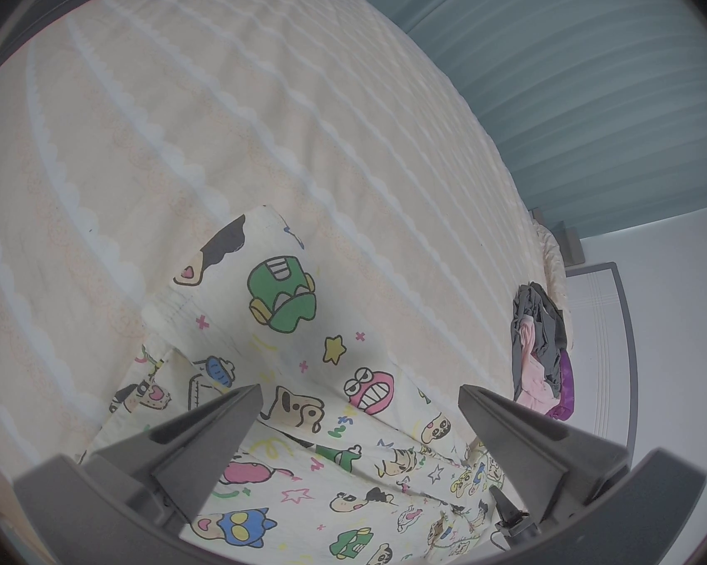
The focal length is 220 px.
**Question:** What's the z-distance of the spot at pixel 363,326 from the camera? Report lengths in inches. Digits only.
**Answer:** 6.8

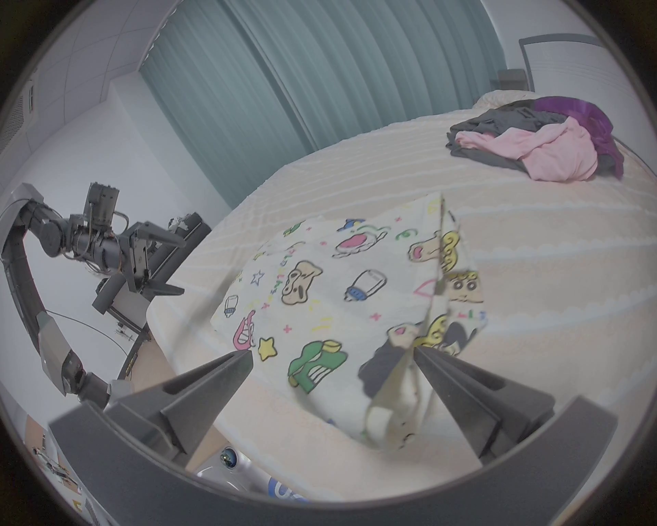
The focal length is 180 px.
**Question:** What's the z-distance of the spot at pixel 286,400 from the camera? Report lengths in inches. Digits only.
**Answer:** 5.2

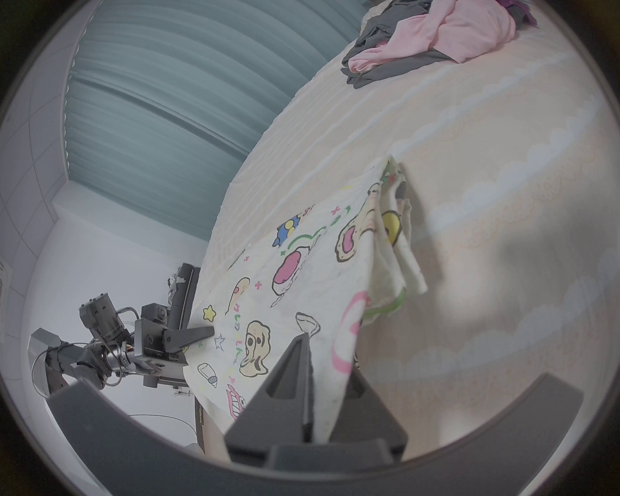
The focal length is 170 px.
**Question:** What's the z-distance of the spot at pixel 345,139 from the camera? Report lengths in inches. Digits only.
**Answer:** 7.6

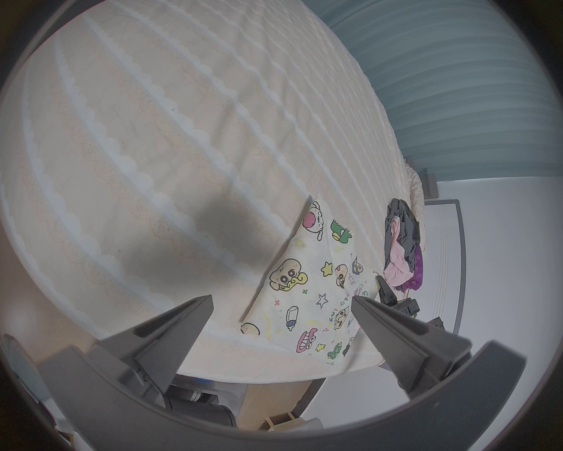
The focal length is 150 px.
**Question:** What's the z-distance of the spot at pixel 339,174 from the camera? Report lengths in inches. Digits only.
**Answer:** 11.9

